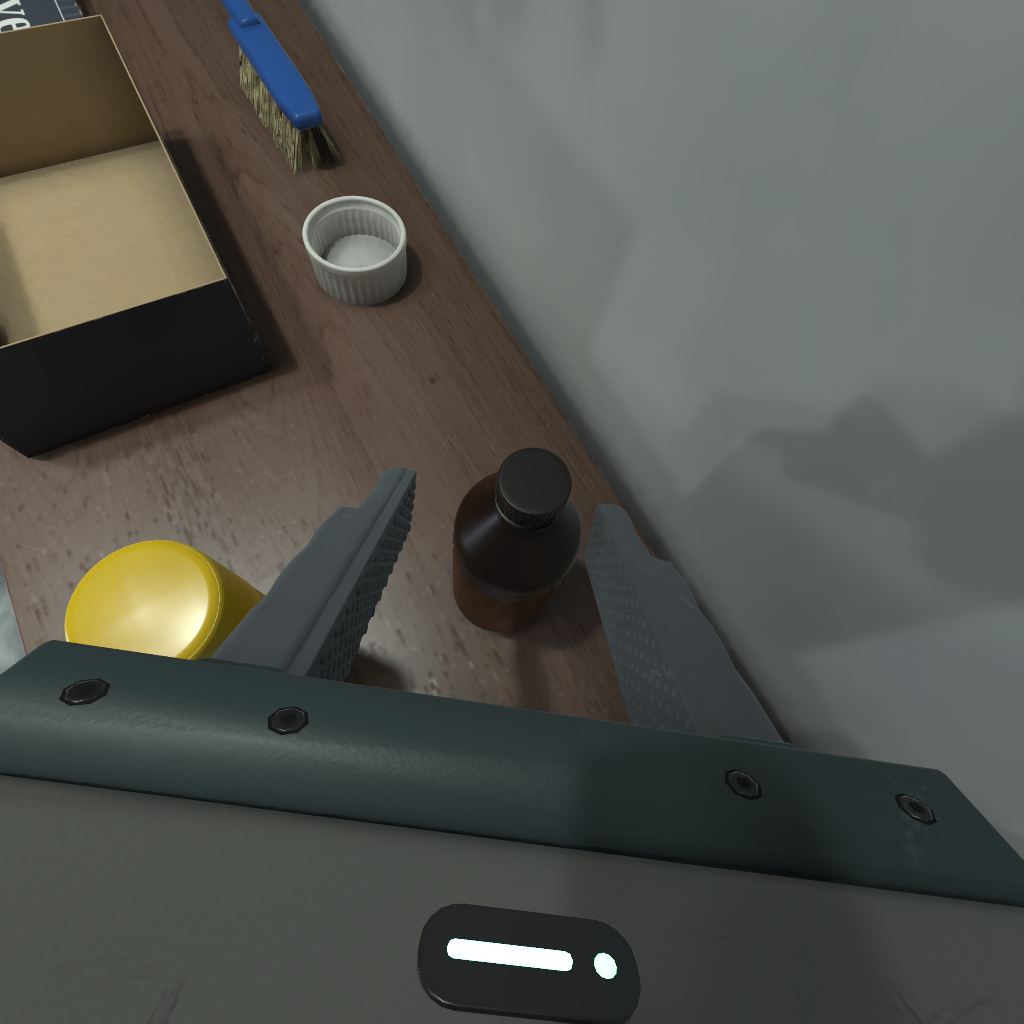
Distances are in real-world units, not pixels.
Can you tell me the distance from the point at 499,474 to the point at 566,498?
1.24 inches

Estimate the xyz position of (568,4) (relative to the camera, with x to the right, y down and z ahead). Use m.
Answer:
(0.031, -0.278, 0.303)

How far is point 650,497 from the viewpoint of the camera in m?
0.455

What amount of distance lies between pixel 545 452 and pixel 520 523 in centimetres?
3.4

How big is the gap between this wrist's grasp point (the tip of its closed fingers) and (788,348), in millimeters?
173

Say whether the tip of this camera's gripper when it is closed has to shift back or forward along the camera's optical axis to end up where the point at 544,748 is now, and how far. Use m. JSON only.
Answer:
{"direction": "back", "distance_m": 0.137}

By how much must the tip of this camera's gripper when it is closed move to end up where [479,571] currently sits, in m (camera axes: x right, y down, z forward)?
(-0.014, 0.030, 0.083)

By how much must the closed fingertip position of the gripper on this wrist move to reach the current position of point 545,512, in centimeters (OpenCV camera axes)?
(1.8, -0.1, 3.3)

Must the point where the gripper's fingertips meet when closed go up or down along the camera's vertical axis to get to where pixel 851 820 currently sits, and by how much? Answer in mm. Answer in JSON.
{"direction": "down", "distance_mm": 37}

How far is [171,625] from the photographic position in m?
0.201

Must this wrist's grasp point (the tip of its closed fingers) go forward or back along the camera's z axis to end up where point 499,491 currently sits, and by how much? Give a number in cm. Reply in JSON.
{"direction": "forward", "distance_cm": 3.6}

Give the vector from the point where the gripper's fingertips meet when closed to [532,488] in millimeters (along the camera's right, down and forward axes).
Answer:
(13, -12, 37)

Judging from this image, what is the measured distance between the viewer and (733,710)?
0.103 meters

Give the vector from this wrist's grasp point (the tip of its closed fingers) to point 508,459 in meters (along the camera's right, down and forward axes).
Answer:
(0.002, -0.025, 0.041)

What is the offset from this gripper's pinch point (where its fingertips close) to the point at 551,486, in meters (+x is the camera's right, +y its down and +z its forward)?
(0.021, -0.013, 0.038)

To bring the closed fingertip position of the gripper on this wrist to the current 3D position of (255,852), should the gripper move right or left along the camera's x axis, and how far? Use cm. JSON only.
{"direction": "left", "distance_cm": 2.1}

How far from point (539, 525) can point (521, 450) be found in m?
0.035

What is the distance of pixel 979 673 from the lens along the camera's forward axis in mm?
254

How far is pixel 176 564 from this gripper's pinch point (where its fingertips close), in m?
0.125

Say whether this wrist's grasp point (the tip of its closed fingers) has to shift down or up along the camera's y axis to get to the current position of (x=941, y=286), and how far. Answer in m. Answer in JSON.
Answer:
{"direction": "up", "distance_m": 0.083}
